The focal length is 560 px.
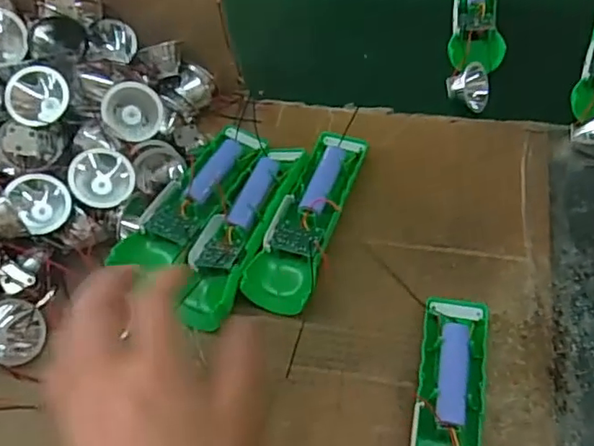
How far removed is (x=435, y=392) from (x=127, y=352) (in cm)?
18.4

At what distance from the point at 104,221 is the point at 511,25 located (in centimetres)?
52.8

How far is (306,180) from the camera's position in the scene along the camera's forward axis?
16.86 inches

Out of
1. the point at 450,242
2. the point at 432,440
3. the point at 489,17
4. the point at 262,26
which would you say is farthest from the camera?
the point at 262,26

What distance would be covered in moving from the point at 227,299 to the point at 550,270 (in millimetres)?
231

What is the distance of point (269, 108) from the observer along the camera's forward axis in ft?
1.628

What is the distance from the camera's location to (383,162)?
0.448 m

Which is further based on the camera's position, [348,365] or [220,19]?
[220,19]

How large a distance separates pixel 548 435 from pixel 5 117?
1.384 ft

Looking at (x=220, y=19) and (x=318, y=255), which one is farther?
(x=220, y=19)

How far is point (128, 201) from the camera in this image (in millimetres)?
418

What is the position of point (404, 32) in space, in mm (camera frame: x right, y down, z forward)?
(151, -267, 783)

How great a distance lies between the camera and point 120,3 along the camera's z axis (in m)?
0.449

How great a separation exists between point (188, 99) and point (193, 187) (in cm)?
8.6

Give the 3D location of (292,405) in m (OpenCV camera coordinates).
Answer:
(-0.003, 0.119, 0.364)

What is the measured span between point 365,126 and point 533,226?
156 mm

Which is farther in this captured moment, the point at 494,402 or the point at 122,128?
the point at 122,128

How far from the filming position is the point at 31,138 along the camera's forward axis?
40.9 cm

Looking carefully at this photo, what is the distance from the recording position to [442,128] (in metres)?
0.452

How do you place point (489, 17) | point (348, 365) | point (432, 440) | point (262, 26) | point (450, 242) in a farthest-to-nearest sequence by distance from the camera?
point (262, 26) > point (489, 17) > point (450, 242) > point (348, 365) > point (432, 440)

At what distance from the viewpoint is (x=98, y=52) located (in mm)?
457

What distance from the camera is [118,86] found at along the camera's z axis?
42.2cm

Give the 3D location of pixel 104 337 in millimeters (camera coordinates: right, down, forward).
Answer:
(-92, 55, 276)
